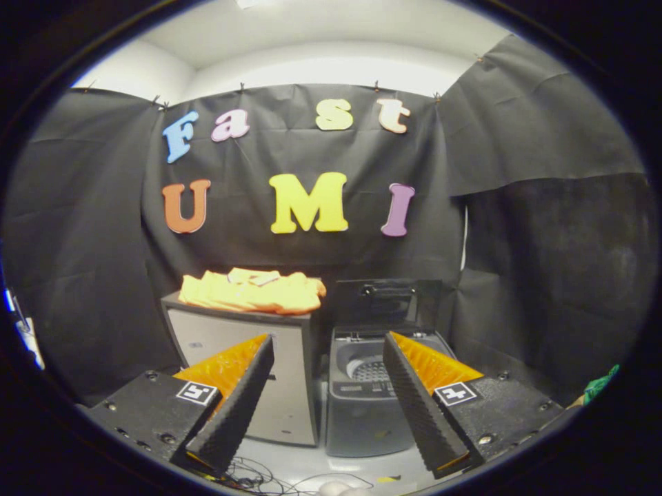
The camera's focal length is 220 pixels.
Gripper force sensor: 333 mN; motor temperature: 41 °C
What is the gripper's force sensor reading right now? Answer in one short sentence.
The gripper's force sensor reads 333 mN.
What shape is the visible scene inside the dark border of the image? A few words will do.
A rounded oval
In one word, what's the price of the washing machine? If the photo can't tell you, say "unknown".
Unknown
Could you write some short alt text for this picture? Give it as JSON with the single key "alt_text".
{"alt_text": "Fisheye view past two gripper fingers towards a cabinet with orange fabric on top and a washing machine, with colourful letters on a black backdrop."}
Find the depth of the small grey cabinet at (287,372). [m]
around 0.427 metres
